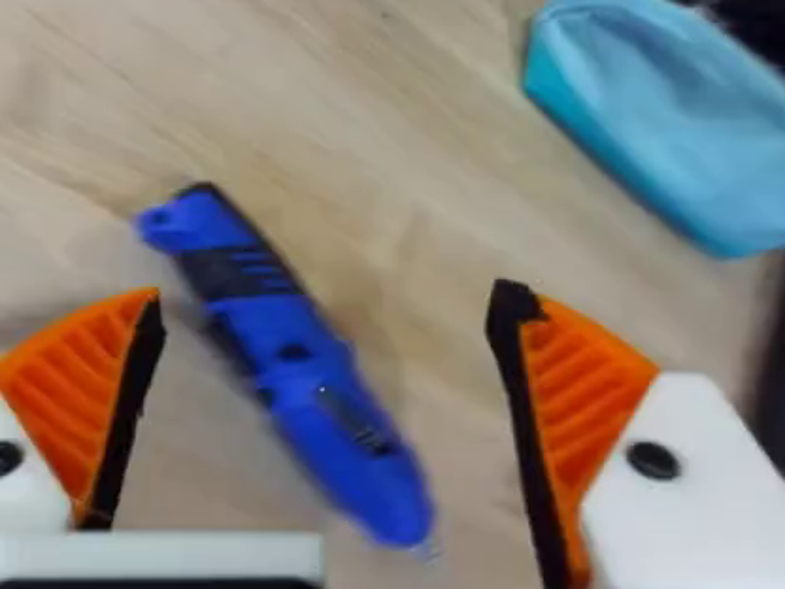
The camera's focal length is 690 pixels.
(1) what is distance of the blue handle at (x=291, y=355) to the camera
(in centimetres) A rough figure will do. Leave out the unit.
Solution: 32
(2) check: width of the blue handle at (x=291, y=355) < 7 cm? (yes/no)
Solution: Yes
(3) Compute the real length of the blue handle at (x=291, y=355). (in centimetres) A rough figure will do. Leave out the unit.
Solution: 20
